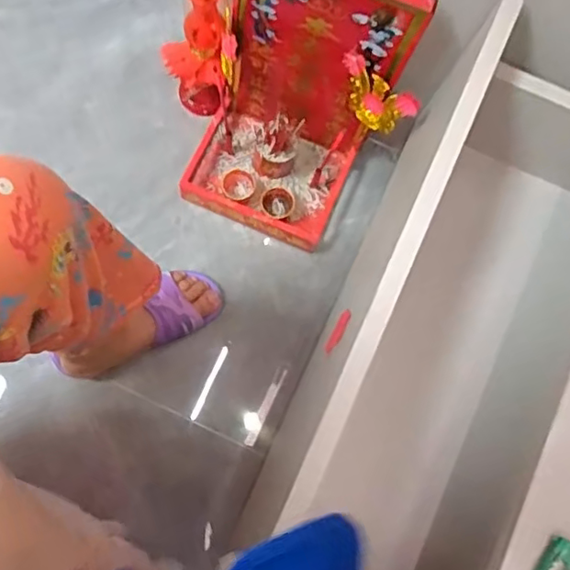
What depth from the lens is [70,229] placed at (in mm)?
372

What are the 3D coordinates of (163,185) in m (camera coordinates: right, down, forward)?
(-0.177, -0.142, 0.831)

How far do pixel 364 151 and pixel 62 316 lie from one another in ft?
1.97

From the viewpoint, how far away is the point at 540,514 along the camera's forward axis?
1.447 ft

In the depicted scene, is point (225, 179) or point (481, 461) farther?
point (225, 179)

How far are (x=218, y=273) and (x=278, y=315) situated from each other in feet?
0.34

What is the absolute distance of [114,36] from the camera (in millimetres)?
884

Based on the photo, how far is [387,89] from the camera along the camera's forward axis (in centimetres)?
68.6

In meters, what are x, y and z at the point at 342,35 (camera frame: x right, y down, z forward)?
(0.060, -0.275, 0.666)

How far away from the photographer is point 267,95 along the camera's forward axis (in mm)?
841

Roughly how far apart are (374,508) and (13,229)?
46.6 centimetres

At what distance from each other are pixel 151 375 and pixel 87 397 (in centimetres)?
9.0

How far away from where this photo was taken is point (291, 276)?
32.41 inches

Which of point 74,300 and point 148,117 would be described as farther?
point 148,117

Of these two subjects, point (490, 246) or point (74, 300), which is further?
point (490, 246)

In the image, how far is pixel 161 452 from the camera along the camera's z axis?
748mm

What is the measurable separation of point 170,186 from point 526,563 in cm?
62.4

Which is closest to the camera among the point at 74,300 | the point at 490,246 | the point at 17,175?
the point at 17,175

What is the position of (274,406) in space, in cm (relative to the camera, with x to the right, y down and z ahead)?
(-1.7, 16.3, 78.0)

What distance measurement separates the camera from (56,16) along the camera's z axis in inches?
34.41

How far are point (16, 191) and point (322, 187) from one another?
583mm

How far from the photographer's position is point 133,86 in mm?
876

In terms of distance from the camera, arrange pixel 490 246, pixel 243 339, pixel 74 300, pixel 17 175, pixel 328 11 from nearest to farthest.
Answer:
pixel 17 175
pixel 74 300
pixel 328 11
pixel 490 246
pixel 243 339
